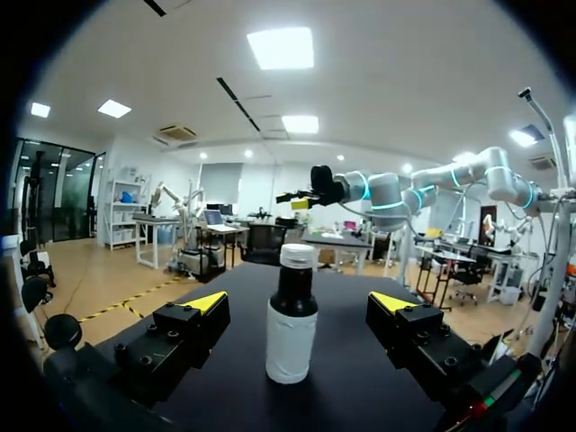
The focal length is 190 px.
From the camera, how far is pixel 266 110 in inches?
96.88

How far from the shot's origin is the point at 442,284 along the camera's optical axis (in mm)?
2826

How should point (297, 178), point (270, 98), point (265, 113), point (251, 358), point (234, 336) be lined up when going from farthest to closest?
point (297, 178)
point (265, 113)
point (270, 98)
point (234, 336)
point (251, 358)

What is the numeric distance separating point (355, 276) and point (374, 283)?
10.7 centimetres

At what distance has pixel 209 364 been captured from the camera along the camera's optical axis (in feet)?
0.658

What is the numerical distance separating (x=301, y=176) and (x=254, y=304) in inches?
179.93

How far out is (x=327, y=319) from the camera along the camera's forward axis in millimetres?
419

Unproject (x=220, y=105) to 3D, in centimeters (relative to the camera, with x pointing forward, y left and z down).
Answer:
(225.7, 108.2, -169.5)

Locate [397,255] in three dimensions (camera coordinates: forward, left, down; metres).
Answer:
(4.193, -2.551, 0.824)

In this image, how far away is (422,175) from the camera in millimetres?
688

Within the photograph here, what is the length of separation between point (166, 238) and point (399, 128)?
5.148 meters

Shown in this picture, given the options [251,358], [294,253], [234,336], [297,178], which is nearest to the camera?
[294,253]

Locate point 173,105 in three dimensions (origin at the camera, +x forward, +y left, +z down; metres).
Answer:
(2.037, 1.816, -1.745)

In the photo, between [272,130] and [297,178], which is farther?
[297,178]

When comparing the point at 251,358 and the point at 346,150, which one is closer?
the point at 251,358

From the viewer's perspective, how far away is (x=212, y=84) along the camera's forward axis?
170.8 cm

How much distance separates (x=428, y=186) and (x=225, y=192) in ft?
16.927

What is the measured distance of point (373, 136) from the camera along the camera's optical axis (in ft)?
9.567

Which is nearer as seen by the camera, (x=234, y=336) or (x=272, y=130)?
(x=234, y=336)

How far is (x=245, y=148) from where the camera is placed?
3.900m

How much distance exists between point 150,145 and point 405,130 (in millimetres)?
5401

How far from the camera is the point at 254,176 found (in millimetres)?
5002

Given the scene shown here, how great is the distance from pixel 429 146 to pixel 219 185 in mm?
5288
